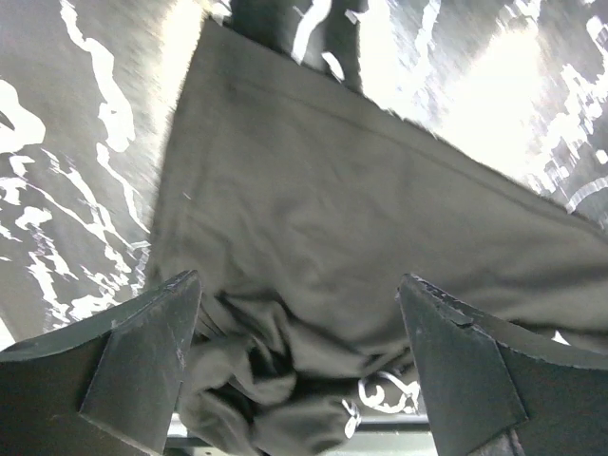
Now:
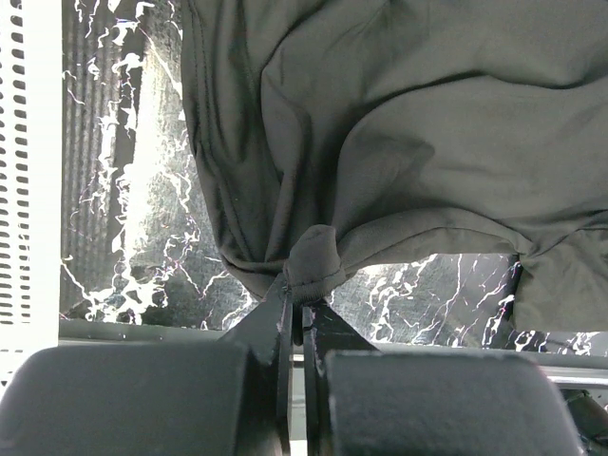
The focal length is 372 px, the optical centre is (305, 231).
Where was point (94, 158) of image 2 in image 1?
[42, 301]
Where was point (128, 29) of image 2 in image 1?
[18, 188]
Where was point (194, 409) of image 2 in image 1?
on the gripper
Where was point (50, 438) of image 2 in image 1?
on the gripper
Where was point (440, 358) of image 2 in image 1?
on the gripper
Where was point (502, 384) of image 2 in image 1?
on the gripper
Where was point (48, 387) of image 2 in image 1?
on the gripper
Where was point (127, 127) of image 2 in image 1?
[61, 273]
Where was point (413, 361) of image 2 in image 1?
on the gripper
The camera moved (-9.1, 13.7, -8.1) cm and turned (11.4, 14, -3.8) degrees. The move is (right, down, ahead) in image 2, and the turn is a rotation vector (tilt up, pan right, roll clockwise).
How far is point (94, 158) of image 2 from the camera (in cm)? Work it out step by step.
In image 1: (42, 301)
Lens distortion: small
Corrected for the turn = (42, 301) rotated by (-11.4, -14, 3.8) degrees = (-162, 385)
Parallax in x = -162 - 94 = -256 px
Pixels from centre = -162 - 305 = -467 px
Depth = (focal length × move right - pixels from centre × move ahead) / parallax = (372 × (-9.1) - (-467) × (-8.1)) / (-256) = (-3385.2 - 3782.7) / (-256) = -7167.9 / (-256) = 28.0 cm
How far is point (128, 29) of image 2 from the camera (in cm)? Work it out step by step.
In image 1: (18, 188)
Lens distortion: small
Corrected for the turn = (18, 188) rotated by (-11.4, -14, 3.8) degrees = (-158, 234)
Parallax in x = -158 - 128 = -286 px
Pixels from centre = -158 - 305 = -463 px
Depth = (focal length × move right - pixels from centre × move ahead) / parallax = (372 × (-9.1) - (-463) × (-8.1)) / (-286) = (-3385.2 - 3750.3) / (-286) = -7135.5 / (-286) = 24.9 cm
